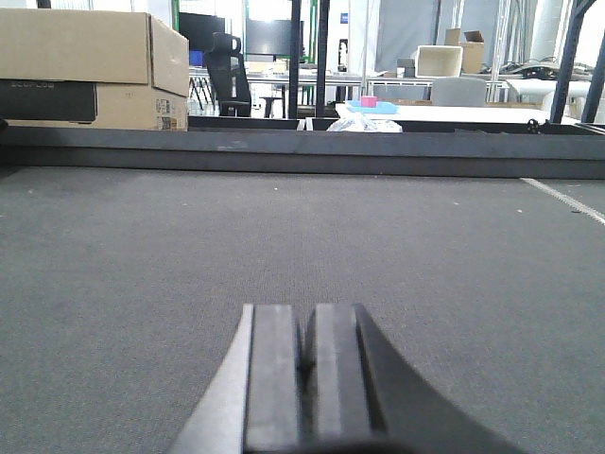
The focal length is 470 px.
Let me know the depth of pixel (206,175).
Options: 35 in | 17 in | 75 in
35 in
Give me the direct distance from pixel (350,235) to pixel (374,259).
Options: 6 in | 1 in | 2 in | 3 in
3 in
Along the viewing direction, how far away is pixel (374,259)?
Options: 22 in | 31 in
22 in
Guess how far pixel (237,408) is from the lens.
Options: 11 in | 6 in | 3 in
3 in
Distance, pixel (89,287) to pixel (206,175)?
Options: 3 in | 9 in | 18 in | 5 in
18 in
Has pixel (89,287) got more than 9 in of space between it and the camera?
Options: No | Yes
Yes
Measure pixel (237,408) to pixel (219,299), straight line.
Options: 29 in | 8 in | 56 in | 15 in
15 in
